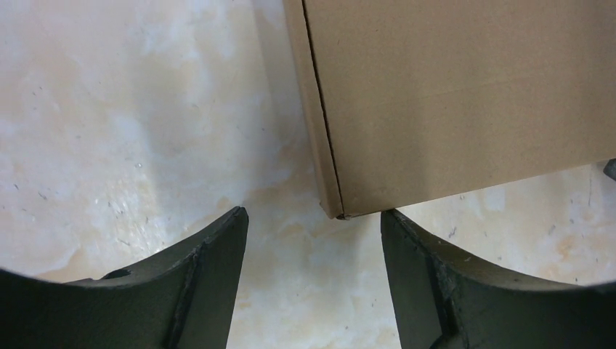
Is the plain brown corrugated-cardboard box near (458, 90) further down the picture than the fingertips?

no

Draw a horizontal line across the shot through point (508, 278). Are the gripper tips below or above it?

above

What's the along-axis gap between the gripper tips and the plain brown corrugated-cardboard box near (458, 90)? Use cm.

2.9 cm

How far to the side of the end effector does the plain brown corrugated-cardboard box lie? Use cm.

6.1 cm right

